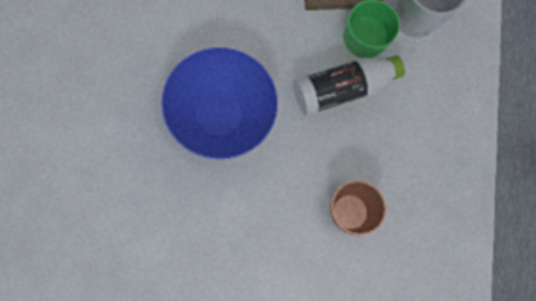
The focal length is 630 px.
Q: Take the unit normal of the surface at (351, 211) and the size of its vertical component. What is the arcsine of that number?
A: Approx. 90 degrees.
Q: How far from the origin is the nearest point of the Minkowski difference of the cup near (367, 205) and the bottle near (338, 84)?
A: Approx. 10.1 cm.
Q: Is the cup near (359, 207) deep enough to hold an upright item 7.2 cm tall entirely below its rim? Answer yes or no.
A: No.
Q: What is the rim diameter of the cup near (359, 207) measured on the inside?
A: Approx. 6.1 cm.
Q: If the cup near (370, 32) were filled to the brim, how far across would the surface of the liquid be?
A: Approx. 6.4 cm.
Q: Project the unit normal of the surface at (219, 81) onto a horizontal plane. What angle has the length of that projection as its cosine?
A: Approx. 47 degrees.
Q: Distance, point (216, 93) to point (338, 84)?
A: Approx. 16.1 cm.
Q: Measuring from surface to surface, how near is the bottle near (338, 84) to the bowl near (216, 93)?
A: Approx. 3.3 cm.
